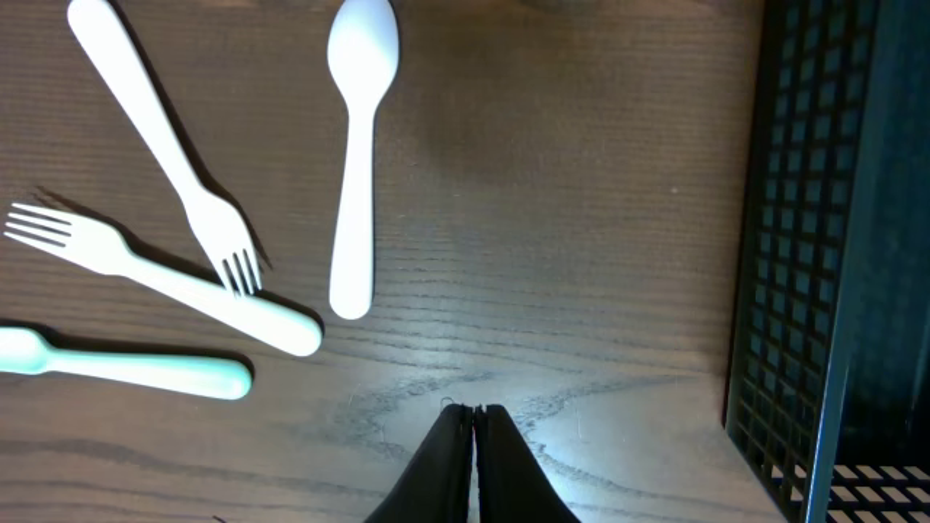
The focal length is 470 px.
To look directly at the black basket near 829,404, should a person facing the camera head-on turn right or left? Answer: Left
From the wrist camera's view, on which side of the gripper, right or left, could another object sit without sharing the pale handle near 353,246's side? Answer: Right
